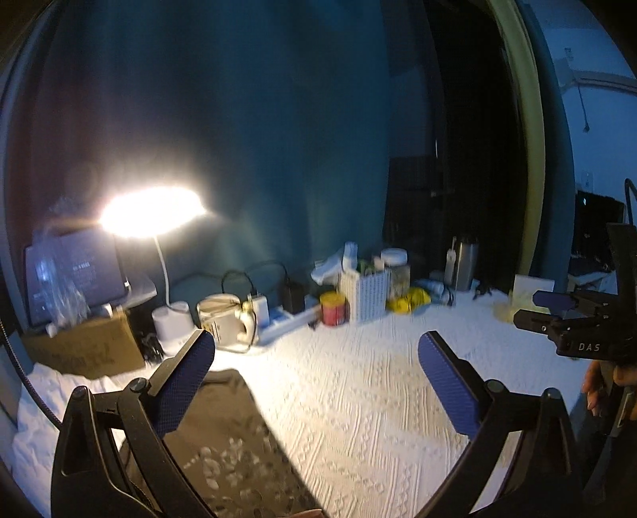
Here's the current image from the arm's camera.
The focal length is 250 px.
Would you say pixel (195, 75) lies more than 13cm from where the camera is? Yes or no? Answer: Yes.
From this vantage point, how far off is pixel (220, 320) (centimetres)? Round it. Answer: Roughly 46cm.
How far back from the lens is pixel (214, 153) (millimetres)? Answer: It's roughly 396mm from the lens.
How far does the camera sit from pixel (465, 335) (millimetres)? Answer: It's roughly 455mm from the lens.
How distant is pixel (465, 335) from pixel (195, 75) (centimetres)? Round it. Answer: 77cm
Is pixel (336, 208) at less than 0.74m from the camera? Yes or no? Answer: Yes.
